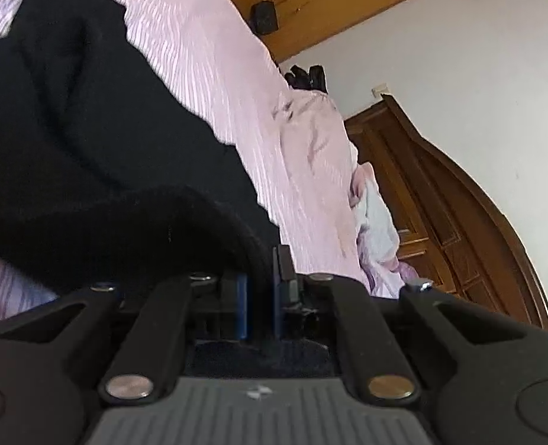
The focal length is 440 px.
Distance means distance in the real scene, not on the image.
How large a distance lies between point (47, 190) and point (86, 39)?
7.57 inches

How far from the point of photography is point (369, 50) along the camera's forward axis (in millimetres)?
2744

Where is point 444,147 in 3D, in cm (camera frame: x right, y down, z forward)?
(88.4, -36.6, 216.9)

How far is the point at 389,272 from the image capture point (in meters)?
1.565

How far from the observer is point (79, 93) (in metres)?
0.342

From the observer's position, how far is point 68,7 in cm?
36.3

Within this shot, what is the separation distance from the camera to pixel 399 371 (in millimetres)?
69

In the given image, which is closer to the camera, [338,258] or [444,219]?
[338,258]

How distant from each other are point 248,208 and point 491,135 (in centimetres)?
188.3

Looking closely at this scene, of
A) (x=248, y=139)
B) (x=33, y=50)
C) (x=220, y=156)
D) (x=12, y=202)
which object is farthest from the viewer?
(x=248, y=139)

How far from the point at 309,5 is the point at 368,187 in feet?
5.833

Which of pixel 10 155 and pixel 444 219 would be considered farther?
pixel 444 219

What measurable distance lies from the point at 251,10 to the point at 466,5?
1.491 m

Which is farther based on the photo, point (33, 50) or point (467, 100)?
point (467, 100)

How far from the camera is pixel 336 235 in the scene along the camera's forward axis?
1.186 meters

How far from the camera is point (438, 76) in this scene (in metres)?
2.398

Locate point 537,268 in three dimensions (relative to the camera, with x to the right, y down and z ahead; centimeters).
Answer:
(114.9, 24.2, 171.0)

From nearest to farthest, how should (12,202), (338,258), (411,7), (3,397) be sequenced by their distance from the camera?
(3,397), (12,202), (338,258), (411,7)

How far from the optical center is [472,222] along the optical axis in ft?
6.072

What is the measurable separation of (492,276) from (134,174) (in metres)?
1.717

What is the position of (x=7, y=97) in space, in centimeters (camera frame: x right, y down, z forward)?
(-17.6, -7.6, 24.6)

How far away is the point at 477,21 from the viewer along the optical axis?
97.35 inches

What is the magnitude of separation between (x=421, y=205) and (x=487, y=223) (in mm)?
317
